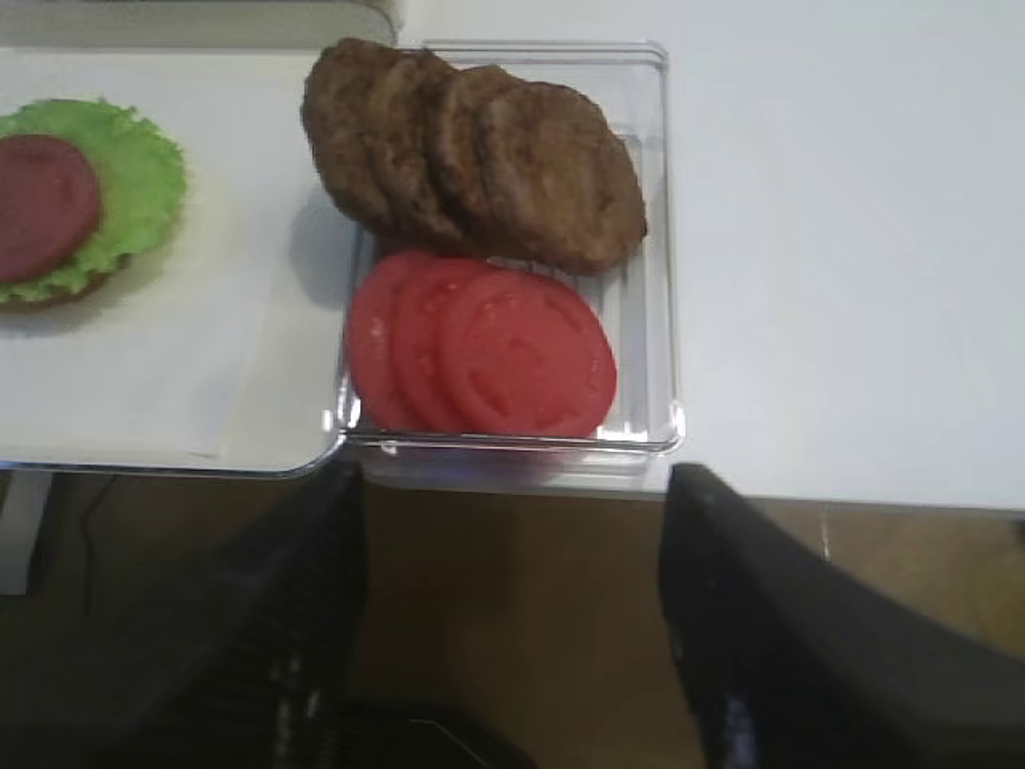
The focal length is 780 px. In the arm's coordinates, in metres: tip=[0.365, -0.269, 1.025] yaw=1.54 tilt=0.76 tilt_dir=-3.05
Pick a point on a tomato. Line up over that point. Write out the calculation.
Tomato: at (524, 356)
Spot straight below the gripper: (592, 652)
Error right in the picture ~ -0.014 m
Error up in the picture ~ 0.099 m
Picture right, in the arm's axes = (cos(yaw), sin(yaw)) = (cos(1.54), sin(1.54)) = (0.031, 1.000)
Picture up, in the arm's axes = (-sin(yaw), cos(yaw)) = (-1.000, 0.031)
Move = error right * picture right + error up * picture up = -0.014 * (0.031, 1.000) + 0.099 * (-1.000, 0.031) = (-0.099, -0.011) m
Goal = tip + move = (0.365, -0.269) + (-0.099, -0.011) = (0.266, -0.280) m
Distance to move = sqrt((-0.099)**2 + (-0.011)**2) = 0.100 m
Lined up to begin with (within 0.02 m)? 0.100 >= 0.02, so no
